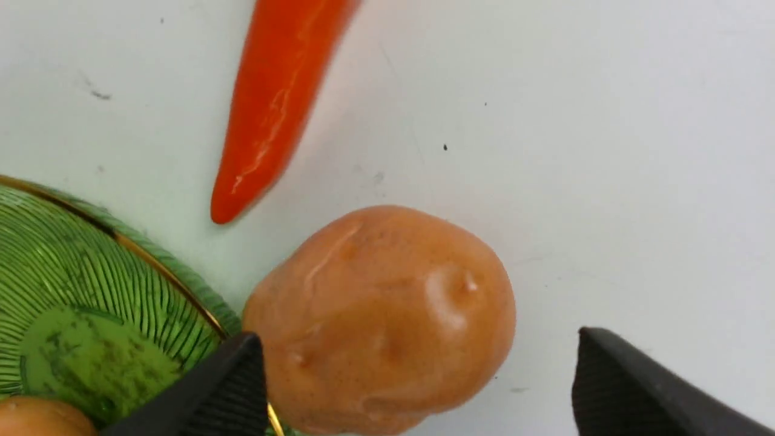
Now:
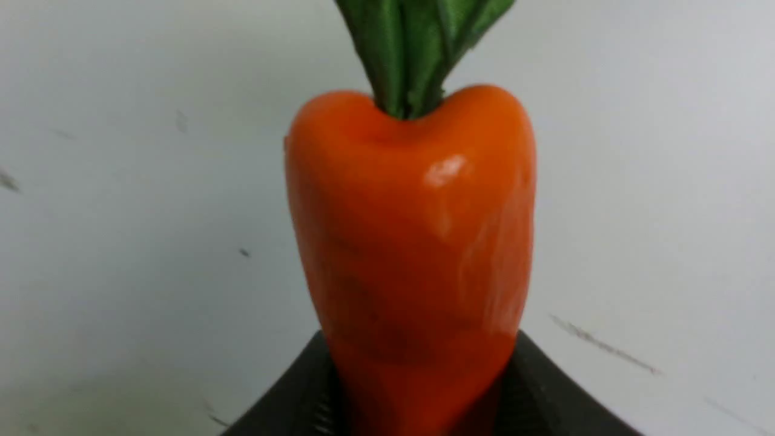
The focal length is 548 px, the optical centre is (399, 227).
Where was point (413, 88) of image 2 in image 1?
moved
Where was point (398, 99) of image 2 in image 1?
moved
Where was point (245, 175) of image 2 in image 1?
out of view
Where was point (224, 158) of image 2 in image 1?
out of view
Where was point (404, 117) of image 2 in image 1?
out of view
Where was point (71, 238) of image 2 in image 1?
out of view
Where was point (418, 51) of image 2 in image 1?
moved
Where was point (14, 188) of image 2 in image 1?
out of view
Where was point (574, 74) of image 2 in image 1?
out of view
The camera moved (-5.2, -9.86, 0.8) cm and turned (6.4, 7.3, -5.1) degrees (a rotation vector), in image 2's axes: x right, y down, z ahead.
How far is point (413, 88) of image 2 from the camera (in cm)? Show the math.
Same point in image 1: it moved, so can't triangulate
Depth ≈ 7.3 cm
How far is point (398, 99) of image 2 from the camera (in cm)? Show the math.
Same point in image 1: it moved, so can't triangulate
Depth ≈ 7.4 cm
